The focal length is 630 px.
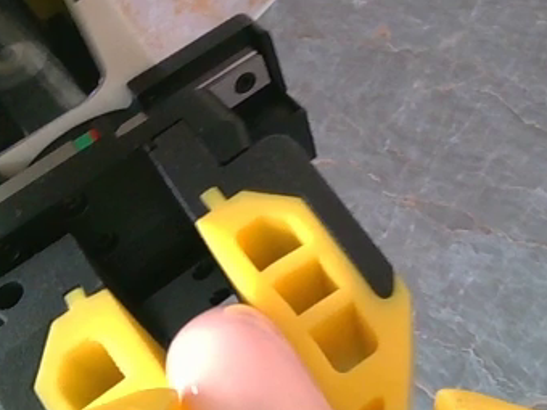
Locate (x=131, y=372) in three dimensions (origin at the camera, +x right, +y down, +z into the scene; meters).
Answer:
(-0.025, 0.029, 0.112)

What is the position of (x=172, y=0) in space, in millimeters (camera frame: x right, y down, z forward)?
(-118, -241, 740)

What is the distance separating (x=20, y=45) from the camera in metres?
0.090

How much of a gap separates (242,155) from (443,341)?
0.311 metres

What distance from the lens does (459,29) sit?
1.651ft

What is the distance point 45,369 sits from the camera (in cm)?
11.2

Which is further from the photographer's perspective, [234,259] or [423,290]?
[423,290]

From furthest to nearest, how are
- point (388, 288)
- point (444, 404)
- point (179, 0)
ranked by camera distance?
1. point (179, 0)
2. point (388, 288)
3. point (444, 404)

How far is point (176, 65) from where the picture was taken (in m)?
0.142

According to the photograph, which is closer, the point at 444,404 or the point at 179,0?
the point at 444,404

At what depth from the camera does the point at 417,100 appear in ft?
1.640

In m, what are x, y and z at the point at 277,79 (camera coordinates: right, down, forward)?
(0.001, -0.031, 0.153)

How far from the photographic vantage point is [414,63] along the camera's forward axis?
20.47 inches

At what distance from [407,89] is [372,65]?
0.176 feet

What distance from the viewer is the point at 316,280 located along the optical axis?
0.120 meters

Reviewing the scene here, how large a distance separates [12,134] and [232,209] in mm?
41

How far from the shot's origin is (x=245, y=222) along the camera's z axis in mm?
121

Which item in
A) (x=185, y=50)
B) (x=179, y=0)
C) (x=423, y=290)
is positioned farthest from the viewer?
(x=179, y=0)

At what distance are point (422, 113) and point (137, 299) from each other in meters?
0.384

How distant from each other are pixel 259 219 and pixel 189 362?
0.113ft

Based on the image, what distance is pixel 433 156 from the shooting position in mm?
467

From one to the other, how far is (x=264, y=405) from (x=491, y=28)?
462 millimetres

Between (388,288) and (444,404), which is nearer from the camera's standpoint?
(444,404)
